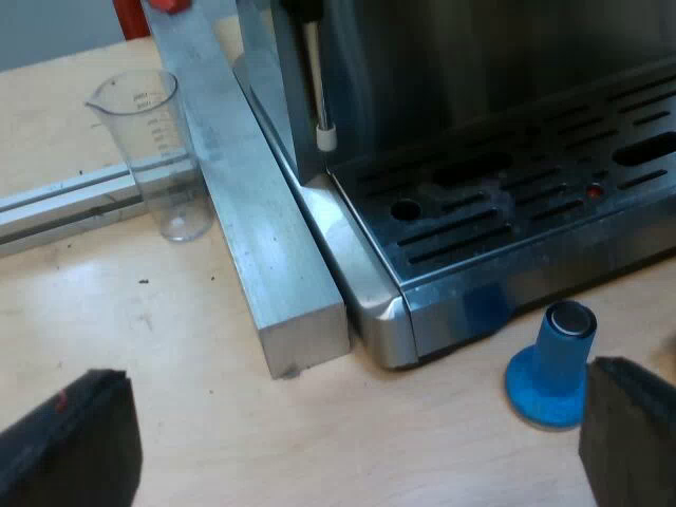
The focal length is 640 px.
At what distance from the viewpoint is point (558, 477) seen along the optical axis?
0.337m

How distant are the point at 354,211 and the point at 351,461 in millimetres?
149

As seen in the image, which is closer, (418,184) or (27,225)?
(418,184)

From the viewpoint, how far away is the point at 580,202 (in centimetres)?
39.0

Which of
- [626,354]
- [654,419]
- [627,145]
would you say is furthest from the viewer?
[627,145]

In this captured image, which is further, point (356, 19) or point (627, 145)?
point (627, 145)

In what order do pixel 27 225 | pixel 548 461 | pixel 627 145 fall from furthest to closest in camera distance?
pixel 27 225 → pixel 627 145 → pixel 548 461

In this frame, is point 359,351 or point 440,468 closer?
point 440,468

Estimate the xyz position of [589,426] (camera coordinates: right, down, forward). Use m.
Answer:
(0.044, 0.029, 0.118)

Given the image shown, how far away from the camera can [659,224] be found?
0.385 metres

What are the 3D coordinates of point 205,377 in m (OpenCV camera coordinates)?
(-0.087, 0.067, 0.395)

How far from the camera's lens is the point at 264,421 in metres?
0.372

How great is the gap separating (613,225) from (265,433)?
0.235 m

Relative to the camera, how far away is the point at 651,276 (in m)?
0.419

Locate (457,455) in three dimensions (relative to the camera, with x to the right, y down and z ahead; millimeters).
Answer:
(60, 101, 349)

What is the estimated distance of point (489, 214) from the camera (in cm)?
39.0

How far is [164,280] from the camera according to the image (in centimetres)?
45.2

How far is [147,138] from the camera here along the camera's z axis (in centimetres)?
40.3

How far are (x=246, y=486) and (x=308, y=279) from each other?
0.389 feet

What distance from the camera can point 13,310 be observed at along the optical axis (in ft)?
1.457

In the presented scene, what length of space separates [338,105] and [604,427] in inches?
12.39

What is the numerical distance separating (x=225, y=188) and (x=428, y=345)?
0.574 feet

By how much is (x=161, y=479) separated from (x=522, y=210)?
259 mm
